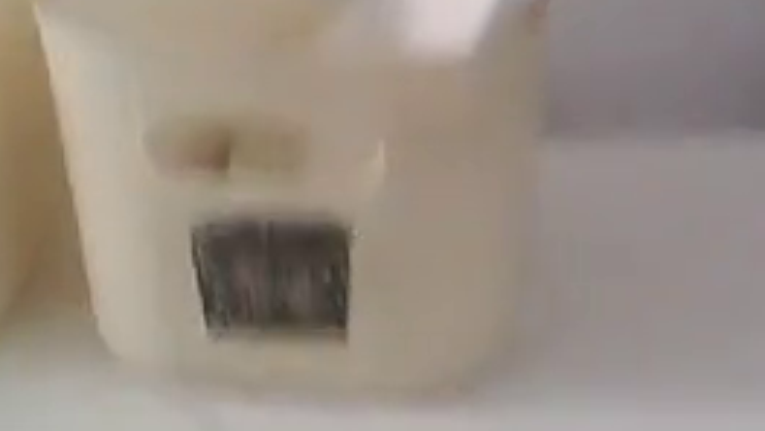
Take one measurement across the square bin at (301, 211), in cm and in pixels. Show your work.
True size ≈ 16.2 cm
Edges: (65, 144), (536, 144)
Size in the image = 536 − 65 = 471 px
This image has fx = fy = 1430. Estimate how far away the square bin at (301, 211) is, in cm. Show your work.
Depth = focal length × true size / size in the image = 1430 × 16.2 / 471 = 49.2 cm
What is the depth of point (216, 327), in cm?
50.6
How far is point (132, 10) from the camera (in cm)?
57.6
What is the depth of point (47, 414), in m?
0.515
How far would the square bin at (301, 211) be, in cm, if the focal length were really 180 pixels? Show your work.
Depth = focal length × true size / size in the image = 180 × 16.2 / 471 = 6.2 cm
